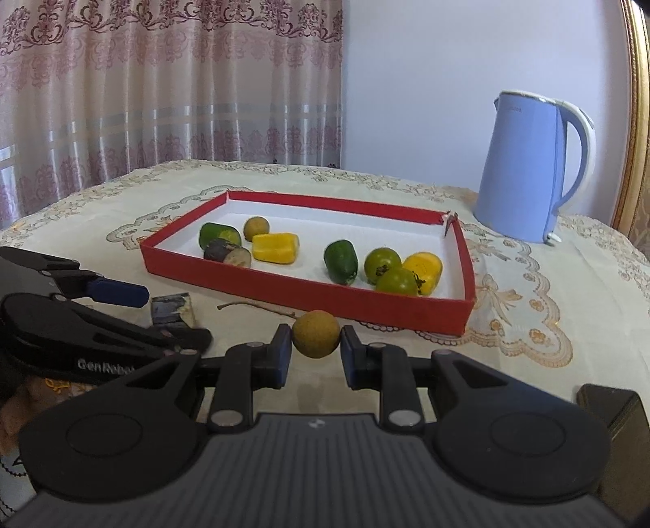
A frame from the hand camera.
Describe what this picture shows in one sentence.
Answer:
A black gripper reaches toward a small round brown fruit on a patterned tablecloth, with a red-rimmed white tray of small fruits and vegetables and a blue pitcher behind it.
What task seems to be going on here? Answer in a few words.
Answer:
Picking up a small round fruit
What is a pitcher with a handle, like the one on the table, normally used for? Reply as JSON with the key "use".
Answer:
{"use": "holding and pouring liquids"}
Depth to the point at (538, 77), please.
Answer:
72.3 cm
What's the z-distance of the longan at pixel (316, 333) from the camera?
Answer:
13.5 cm
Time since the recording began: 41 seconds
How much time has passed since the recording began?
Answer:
41 seconds have passed since the recording began.
Tell me the distance from the camera to the point at (483, 44).
Answer:
80.7 cm
